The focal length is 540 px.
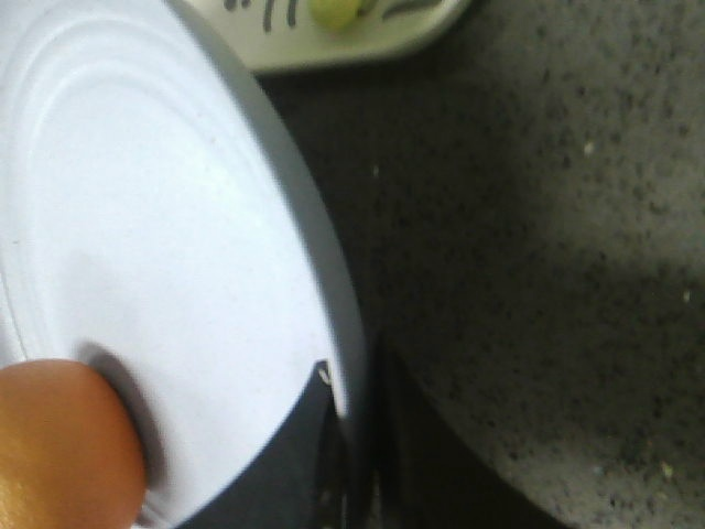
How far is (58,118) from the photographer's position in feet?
0.554

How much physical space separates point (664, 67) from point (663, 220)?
37mm

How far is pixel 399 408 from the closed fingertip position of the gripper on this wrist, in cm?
2.8

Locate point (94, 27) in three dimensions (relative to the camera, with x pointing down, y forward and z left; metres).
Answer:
(-0.057, 0.140, 0.065)

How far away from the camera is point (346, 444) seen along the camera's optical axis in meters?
0.085

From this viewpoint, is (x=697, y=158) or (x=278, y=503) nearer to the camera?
(x=278, y=503)

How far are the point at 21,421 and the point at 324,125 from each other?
0.134 m

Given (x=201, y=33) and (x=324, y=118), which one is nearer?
(x=201, y=33)

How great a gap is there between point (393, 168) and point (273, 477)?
120mm

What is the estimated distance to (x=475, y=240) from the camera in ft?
0.526

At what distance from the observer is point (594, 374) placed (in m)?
0.143

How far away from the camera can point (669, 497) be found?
5.28 inches

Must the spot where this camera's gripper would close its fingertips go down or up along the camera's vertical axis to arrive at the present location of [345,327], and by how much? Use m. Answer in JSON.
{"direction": "up", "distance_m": 0.019}

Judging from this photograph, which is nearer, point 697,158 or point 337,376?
point 337,376

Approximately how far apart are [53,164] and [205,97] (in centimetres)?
9.1

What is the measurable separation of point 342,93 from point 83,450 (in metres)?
0.141

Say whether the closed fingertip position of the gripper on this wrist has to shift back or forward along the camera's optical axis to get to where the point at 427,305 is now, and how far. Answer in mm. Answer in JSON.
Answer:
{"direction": "forward", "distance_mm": 53}

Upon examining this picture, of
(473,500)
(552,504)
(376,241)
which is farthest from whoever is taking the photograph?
(376,241)

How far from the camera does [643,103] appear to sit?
0.134 m

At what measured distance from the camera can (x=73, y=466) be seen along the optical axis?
16.4 centimetres

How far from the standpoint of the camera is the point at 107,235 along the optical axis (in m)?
0.171

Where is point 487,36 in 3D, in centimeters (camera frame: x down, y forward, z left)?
(-6.1, 15.6, -4.0)

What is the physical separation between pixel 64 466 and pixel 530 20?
0.185 meters

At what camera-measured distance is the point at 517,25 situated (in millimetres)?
151

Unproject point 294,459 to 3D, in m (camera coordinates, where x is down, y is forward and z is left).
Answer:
(0.029, 0.077, 0.008)

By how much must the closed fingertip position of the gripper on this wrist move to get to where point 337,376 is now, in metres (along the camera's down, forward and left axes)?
(-0.010, -0.022, 0.005)

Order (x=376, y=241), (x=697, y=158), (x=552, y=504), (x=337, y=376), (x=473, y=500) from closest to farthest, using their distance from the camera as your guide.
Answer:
(x=473, y=500) → (x=337, y=376) → (x=697, y=158) → (x=552, y=504) → (x=376, y=241)
